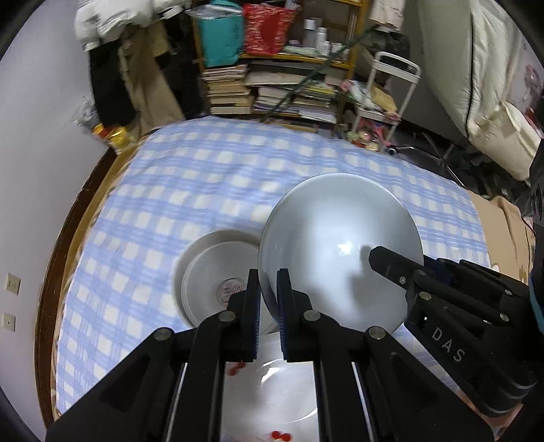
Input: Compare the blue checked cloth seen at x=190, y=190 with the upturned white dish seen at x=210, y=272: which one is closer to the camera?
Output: The upturned white dish is closer to the camera.
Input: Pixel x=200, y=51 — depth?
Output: I'd say 26.0in.
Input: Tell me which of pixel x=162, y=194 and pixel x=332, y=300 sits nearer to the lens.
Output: Pixel x=332, y=300 is nearer the lens.
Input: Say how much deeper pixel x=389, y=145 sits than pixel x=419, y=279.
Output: Around 36.1in deeper.
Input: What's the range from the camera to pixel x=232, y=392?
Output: It's about 8.1in away.
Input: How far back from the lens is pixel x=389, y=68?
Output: That's 19.9in.
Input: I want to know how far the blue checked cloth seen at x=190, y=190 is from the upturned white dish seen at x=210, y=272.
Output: It's about 6.6in.
